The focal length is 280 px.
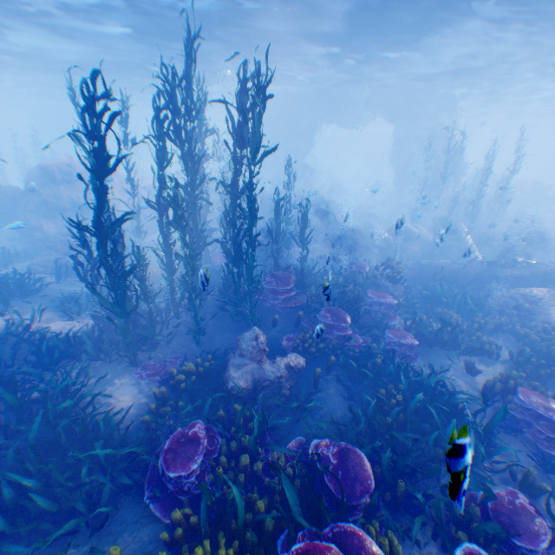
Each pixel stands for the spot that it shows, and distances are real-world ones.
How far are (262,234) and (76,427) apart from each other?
15.1 m

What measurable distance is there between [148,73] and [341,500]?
110ft

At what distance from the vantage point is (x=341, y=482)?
4.76 meters

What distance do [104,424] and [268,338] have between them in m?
4.80

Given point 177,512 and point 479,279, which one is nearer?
point 177,512

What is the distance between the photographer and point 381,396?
7059mm

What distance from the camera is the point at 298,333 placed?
941 centimetres

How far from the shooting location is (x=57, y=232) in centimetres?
1516

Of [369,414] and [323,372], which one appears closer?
[369,414]

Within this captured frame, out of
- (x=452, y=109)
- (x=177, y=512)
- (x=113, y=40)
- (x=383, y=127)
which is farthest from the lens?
(x=383, y=127)

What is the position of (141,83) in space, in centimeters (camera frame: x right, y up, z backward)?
(-1447, 2067, -2959)

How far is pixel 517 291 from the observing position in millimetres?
11148

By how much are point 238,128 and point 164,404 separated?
24.5 ft

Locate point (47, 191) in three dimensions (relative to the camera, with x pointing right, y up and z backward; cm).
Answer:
(-1484, 556, -1789)

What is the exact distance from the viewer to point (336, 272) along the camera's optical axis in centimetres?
1297

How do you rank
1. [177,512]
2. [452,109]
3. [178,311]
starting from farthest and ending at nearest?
[452,109] > [178,311] > [177,512]

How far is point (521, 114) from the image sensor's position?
135 feet

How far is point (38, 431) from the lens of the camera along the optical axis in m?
5.61

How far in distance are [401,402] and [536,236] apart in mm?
22881

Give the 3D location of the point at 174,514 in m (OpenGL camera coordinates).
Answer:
(-1.66, -3.83, -4.48)

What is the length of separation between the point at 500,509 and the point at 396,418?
228 cm

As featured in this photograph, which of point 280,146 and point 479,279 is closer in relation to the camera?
point 479,279

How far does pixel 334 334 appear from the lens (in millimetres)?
9070
